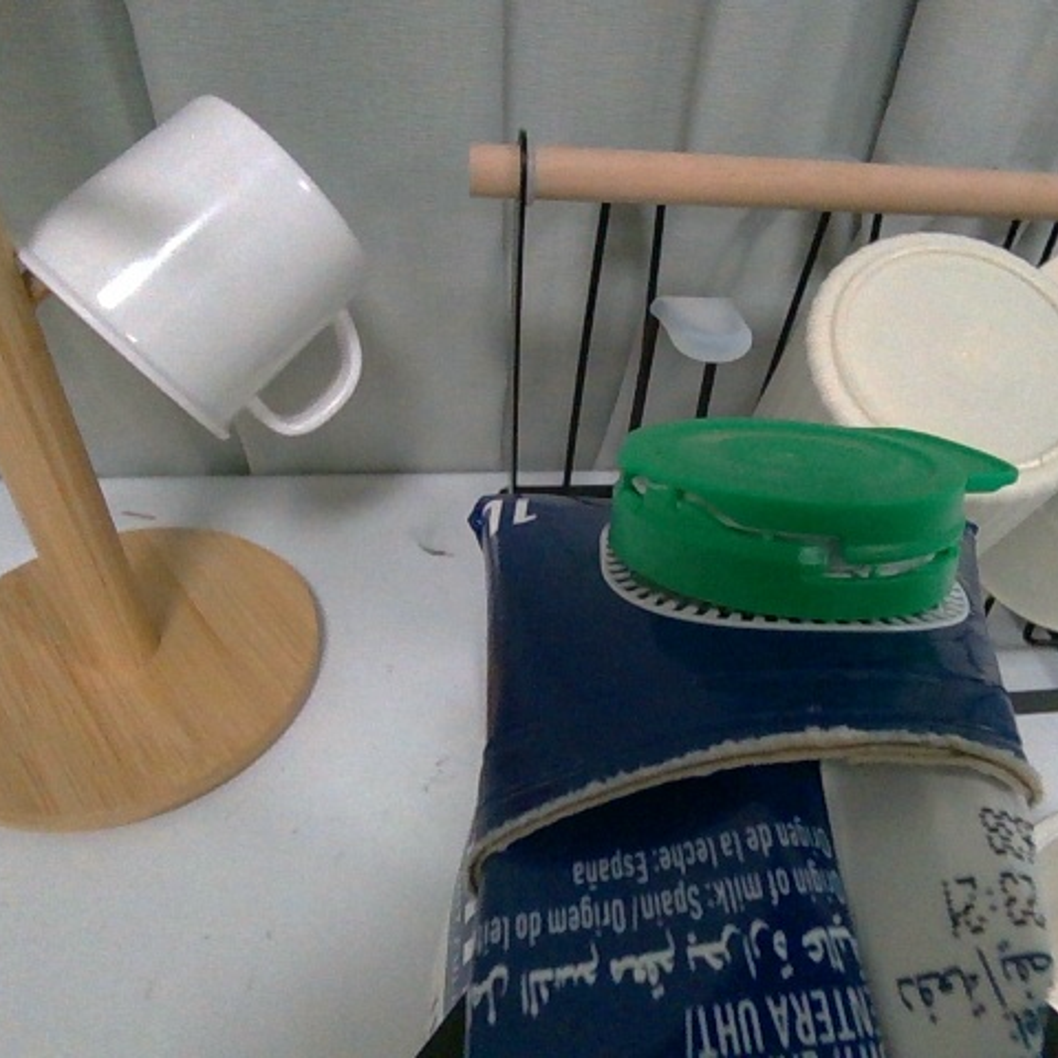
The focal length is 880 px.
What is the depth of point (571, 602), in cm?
7.6
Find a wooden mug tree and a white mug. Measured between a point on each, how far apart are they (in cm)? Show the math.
Wooden mug tree: at (16, 439), depth ~ 22.6 cm
White mug: at (206, 265), depth ~ 21.6 cm
Gap across the image ~ 6.8 cm
Depth gap = 22.6 - 21.6 = 1.0 cm
Distance = sqrt(gap across the image**2 + depth gap**2) = sqrt(6.8**2 + 1.0**2) = 6.9 cm
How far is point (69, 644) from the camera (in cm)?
29.4
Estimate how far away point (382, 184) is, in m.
0.283
